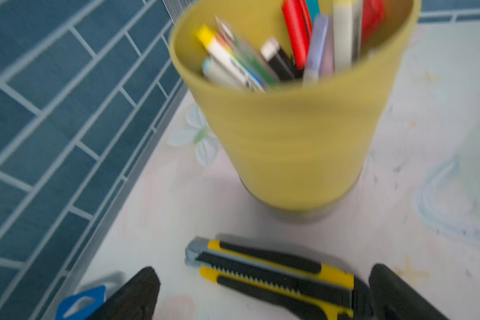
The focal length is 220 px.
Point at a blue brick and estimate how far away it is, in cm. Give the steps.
Position in the image: (24, 235)
Edge pixels: (33, 199), (56, 218)
Size in the image = √((56 - 33)² + (218 - 199)²) = 30 px
Physical size ≈ 3.2 cm
Distance from the camera = focal length · physical size / size in the image = 220 · 3.2 / 30 = 23.5 cm
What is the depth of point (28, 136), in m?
0.225
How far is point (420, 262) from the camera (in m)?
0.169
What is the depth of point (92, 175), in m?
0.295
